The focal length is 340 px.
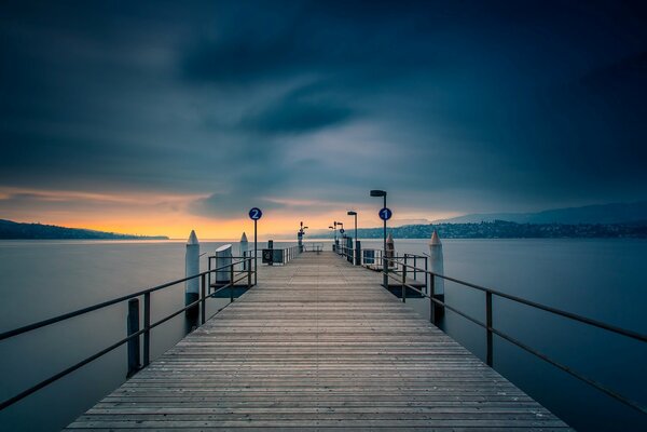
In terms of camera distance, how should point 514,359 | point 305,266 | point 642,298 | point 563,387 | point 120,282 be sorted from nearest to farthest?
1. point 563,387
2. point 514,359
3. point 305,266
4. point 642,298
5. point 120,282

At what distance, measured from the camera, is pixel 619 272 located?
165 ft

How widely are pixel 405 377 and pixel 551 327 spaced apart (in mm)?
20324

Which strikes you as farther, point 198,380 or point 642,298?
point 642,298

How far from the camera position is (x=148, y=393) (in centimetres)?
381

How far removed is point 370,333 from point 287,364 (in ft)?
6.68

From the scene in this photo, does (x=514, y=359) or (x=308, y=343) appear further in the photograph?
(x=514, y=359)

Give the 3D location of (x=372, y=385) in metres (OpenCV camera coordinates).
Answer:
(0.58, 2.00, 4.04)

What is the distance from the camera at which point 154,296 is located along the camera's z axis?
106 ft

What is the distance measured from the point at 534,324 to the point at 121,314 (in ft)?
89.0

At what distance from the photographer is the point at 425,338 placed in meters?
5.88

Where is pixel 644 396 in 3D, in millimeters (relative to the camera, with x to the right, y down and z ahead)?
(10563, 5947, 11195)

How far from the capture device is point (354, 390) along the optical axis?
12.8 feet

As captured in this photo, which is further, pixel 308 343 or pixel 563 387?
pixel 563 387

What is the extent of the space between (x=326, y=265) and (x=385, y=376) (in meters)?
16.4

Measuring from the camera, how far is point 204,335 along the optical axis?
6062mm

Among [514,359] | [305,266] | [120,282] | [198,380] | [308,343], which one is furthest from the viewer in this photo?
[120,282]

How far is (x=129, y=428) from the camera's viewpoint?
10.4 ft

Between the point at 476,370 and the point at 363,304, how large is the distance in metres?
4.37

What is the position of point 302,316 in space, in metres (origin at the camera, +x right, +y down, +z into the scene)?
(-0.46, 2.21, 7.45)

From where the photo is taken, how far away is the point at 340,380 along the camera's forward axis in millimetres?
4145

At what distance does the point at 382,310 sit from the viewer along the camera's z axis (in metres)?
7.98

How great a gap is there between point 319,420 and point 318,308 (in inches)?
198
